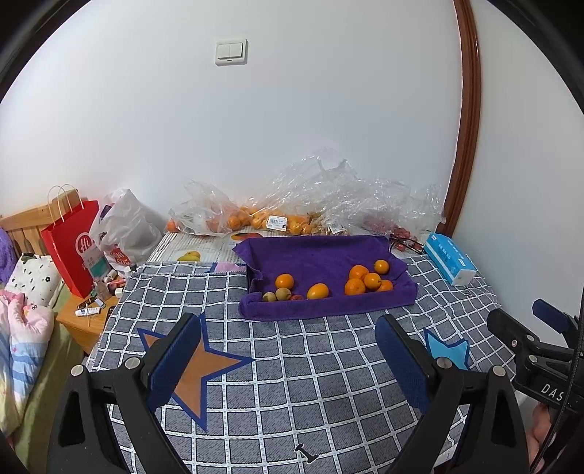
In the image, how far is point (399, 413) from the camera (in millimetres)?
224

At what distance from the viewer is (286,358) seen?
30.1 cm

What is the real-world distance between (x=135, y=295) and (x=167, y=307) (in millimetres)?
80

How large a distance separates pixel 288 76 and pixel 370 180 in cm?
36.8

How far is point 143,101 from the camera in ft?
1.484

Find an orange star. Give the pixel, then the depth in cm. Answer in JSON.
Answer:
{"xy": [193, 368], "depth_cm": 26.9}

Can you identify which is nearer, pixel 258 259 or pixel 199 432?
pixel 199 432

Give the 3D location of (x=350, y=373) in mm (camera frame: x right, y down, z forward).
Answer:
(89, 172, 281)

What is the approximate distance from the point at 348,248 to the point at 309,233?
11.4cm

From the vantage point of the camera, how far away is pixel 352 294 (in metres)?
0.396

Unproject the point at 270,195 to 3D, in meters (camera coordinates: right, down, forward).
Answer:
(-0.050, -0.158, 0.597)

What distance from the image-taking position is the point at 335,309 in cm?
37.4

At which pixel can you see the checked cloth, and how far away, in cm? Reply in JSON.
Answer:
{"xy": [292, 383], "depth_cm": 26.7}

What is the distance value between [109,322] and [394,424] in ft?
1.601

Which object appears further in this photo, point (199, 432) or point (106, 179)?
point (106, 179)

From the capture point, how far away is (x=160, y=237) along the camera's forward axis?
0.654 m

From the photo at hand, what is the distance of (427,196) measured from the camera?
1.954 ft

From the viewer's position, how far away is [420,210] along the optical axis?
2.034 feet

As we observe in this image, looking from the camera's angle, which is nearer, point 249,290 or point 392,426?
point 392,426
